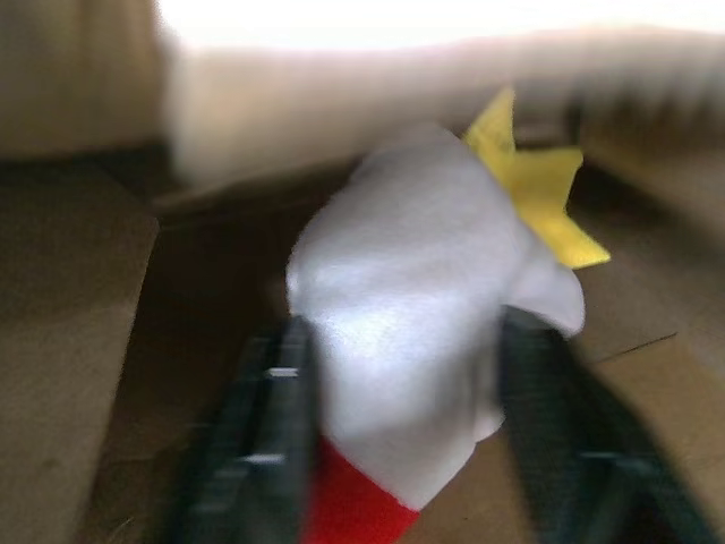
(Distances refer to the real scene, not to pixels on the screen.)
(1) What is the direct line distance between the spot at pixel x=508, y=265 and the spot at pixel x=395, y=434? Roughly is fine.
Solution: It comes to 4 cm.
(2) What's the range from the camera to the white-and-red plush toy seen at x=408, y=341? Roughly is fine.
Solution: Roughly 9 cm.
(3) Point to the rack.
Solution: I can't see the rack here.
